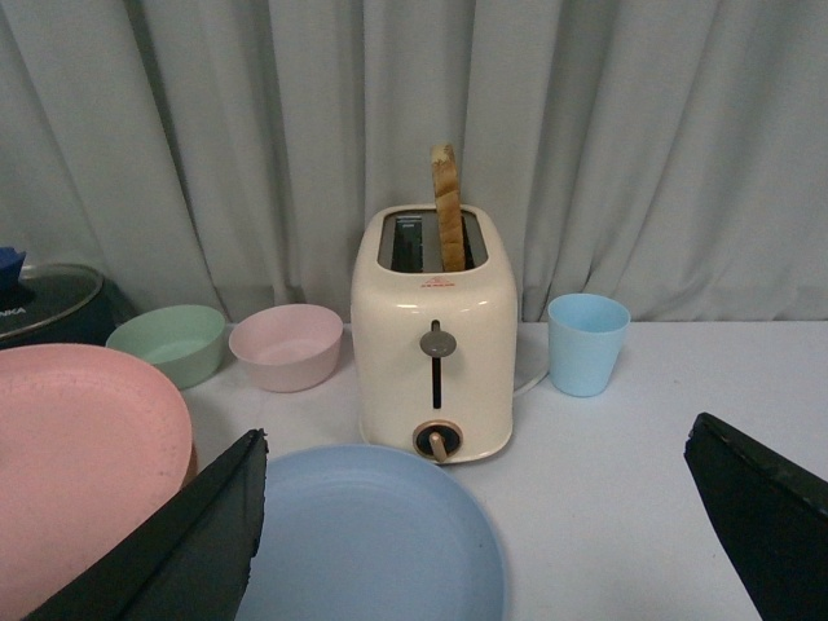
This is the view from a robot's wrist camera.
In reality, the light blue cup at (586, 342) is 67mm wide.
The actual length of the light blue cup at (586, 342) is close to 102mm.
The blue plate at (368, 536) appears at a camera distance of 372mm.
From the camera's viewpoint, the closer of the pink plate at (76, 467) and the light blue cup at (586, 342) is the pink plate.
